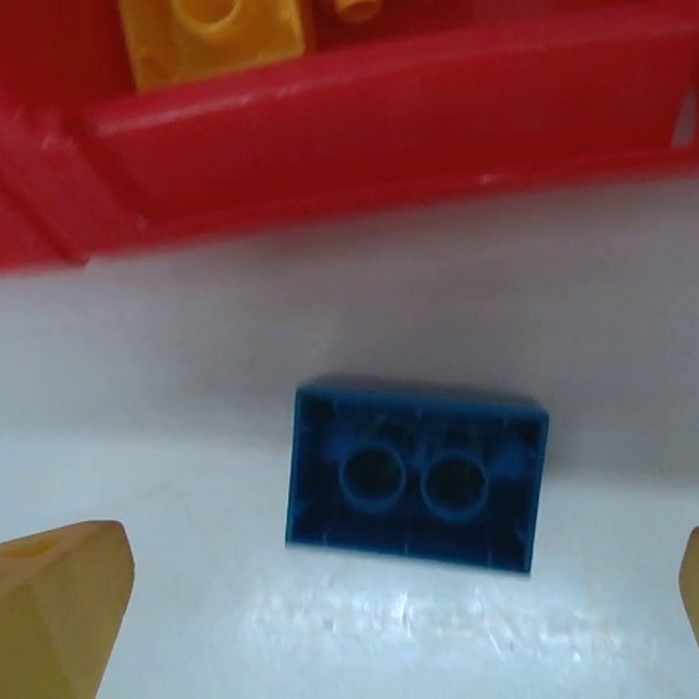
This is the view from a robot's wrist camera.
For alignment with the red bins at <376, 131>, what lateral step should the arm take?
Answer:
From here, 0.5 centimetres left.
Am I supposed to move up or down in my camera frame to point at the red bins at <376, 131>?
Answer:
Up, in the image.
